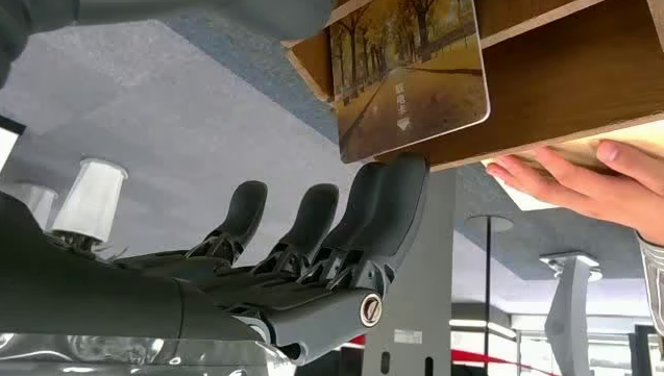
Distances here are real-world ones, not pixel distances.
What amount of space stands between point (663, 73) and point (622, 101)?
10 mm

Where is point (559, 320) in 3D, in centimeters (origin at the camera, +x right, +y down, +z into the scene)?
(132.0, 77.1, 248.9)

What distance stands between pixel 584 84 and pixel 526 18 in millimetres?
27

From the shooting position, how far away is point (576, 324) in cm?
242.6

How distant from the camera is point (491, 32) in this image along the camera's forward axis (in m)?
0.112

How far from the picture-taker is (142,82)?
1.655m

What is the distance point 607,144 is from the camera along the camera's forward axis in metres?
0.352

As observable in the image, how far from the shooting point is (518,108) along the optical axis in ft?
0.423

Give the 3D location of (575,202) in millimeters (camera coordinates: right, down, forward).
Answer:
(218, 13, 383)

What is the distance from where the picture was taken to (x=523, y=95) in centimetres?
12.9

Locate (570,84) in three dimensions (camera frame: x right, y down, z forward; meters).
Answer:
(0.066, -0.029, 0.118)

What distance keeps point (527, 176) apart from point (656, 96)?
12.05 inches

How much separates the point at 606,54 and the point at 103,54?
1.696 meters

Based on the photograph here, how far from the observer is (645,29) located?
10.6 centimetres

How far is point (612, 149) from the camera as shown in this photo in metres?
0.349

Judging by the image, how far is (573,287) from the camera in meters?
2.512
